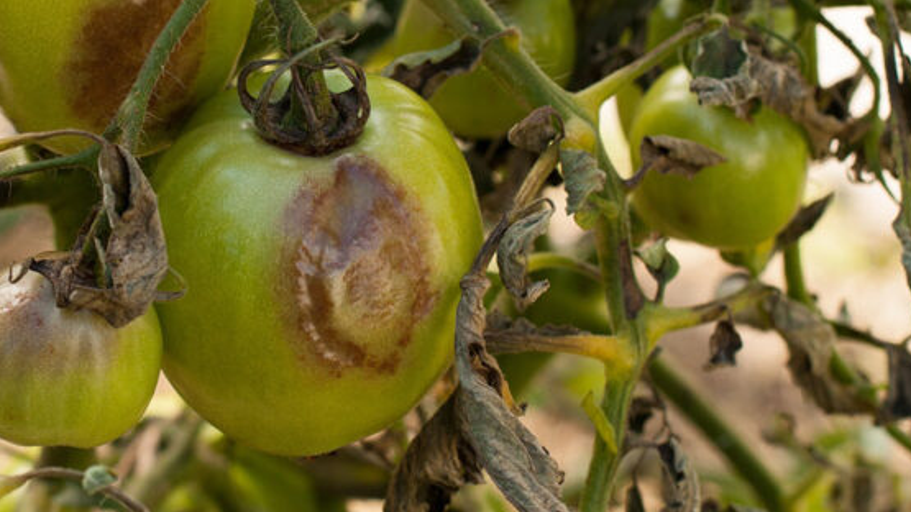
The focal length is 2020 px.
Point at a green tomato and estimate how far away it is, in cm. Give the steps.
Position in the image: (312, 273)
Endpoints: (240, 440), (398, 86)
Apparent size = sqrt((398 - 240)^2 + (440 - 86)^2) = 388 px
Real size ≈ 7.4 cm
Depth = focal length * real size / apparent size = 2020 * 7.4 / 388 = 38.5 cm
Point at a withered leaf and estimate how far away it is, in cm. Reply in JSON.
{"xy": [522, 453], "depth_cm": 37.6}
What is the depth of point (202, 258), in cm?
38.0
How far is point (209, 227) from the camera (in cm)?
38.1
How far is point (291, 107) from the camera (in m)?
0.388
